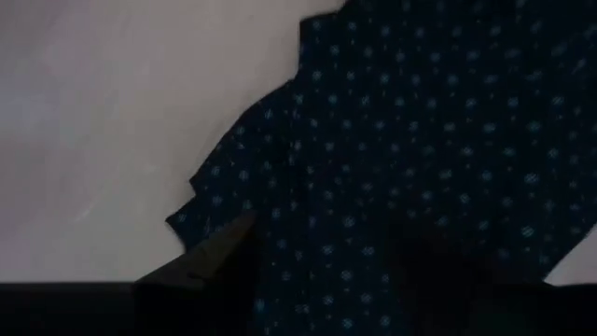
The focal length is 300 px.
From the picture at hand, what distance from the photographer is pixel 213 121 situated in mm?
194

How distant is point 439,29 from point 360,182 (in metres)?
0.097

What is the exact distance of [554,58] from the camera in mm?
172

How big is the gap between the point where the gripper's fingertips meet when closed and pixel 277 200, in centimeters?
5.7

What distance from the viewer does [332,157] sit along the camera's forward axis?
174 mm

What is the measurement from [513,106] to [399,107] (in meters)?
0.067

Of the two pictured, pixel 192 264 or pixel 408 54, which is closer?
pixel 192 264

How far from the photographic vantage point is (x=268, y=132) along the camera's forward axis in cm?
17.1

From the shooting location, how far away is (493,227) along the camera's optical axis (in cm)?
17.8

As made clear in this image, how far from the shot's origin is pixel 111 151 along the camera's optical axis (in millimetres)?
193

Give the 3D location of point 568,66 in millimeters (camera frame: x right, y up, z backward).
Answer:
(153, 60, -171)

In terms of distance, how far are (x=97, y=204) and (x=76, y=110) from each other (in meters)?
0.062

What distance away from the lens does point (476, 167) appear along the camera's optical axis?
0.174 m

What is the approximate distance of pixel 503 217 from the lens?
17.7cm

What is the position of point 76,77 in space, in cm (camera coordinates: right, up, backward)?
(-14.1, 5.9, -18.7)

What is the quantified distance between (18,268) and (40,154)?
0.078 meters

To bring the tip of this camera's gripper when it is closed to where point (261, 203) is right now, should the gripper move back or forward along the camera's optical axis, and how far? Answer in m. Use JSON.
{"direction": "forward", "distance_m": 0.050}

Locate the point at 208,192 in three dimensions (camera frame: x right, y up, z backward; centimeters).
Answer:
(-4.9, -1.1, -16.1)

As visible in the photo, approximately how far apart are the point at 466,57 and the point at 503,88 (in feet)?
0.091

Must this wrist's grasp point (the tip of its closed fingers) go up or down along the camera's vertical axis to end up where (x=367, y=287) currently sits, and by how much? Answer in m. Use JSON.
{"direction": "down", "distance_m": 0.046}

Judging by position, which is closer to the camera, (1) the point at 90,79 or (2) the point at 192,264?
(2) the point at 192,264

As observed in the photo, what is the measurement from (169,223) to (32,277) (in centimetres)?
11.8

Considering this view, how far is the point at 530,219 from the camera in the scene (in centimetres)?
17.6

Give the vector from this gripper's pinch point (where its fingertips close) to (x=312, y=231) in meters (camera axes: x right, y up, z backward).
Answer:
(-0.004, -0.014, -0.056)
